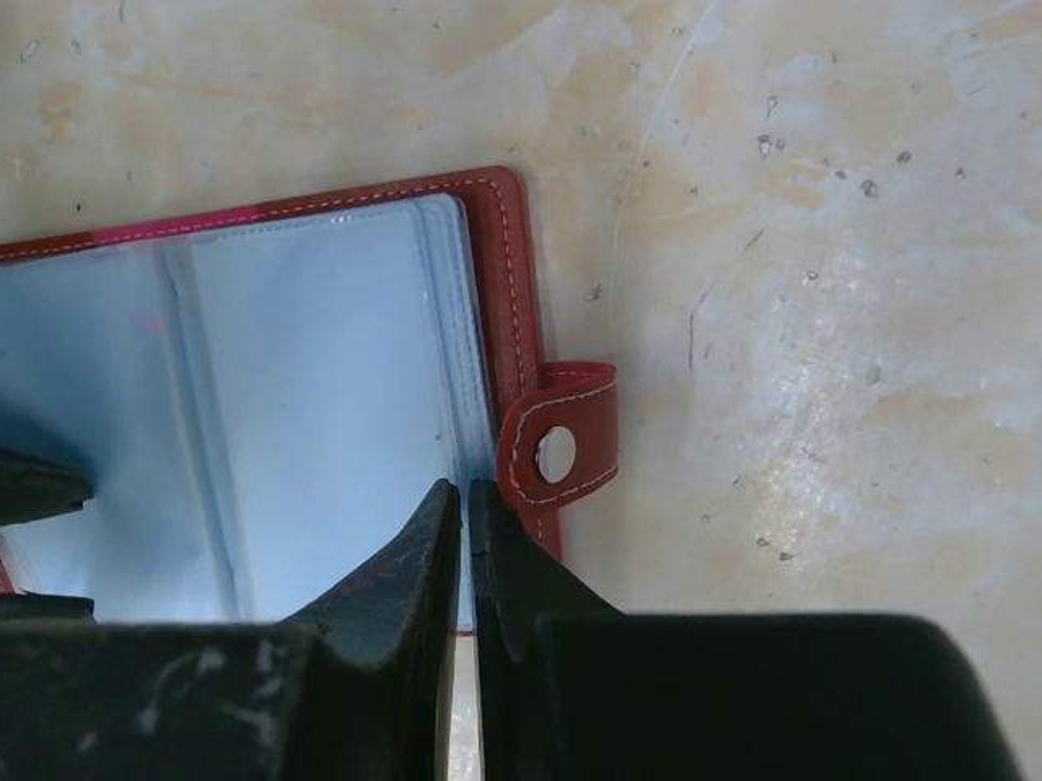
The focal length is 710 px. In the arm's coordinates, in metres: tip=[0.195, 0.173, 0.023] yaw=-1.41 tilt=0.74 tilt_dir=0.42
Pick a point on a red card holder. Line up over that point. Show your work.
Red card holder: pixel (544, 394)
Where the gripper would land: (479, 477)
Offset right in the image ≈ 0.018 m
Offset up in the image ≈ 0.023 m
Image right, in the arm's axes = (cos(yaw), sin(yaw)) = (cos(-1.41), sin(-1.41)) = (0.160, -0.987)
Image up, in the arm's axes = (-sin(yaw), cos(yaw)) = (0.987, 0.160)
Move = offset right × image right + offset up × image up = 0.018 × (0.160, -0.987) + 0.023 × (0.987, 0.160) = (0.026, -0.014) m
New position = tip + move = (0.195, 0.173) + (0.026, -0.014) = (0.221, 0.159) m
Distance to move = √(0.026² + (-0.014)²) = 0.030 m
Already lined up (within 0.02 m)? 0.030 ≥ 0.02, so no
